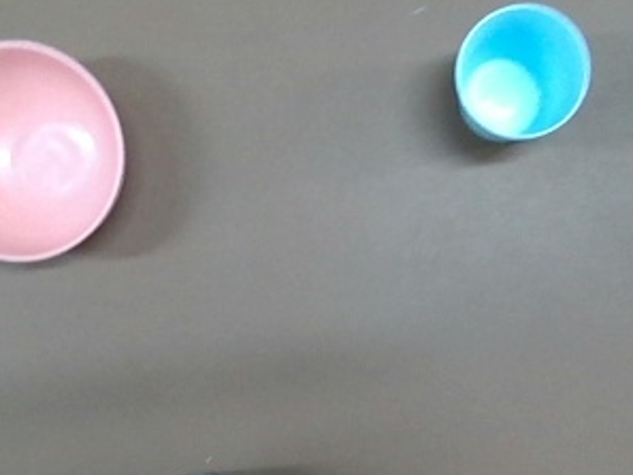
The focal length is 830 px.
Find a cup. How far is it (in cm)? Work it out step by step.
Pixel: (521, 73)
Endpoints: (508, 8), (537, 136)
Apparent span = √((537 - 508)² + (136 - 8)²) = 131 px
True span ≈ 8.4 cm
Distance from the camera = focal length × true span / apparent span = 830 × 8.4 / 131 = 53.2 cm
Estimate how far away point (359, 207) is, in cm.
56.4
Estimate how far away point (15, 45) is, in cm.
50.9
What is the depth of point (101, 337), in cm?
57.7
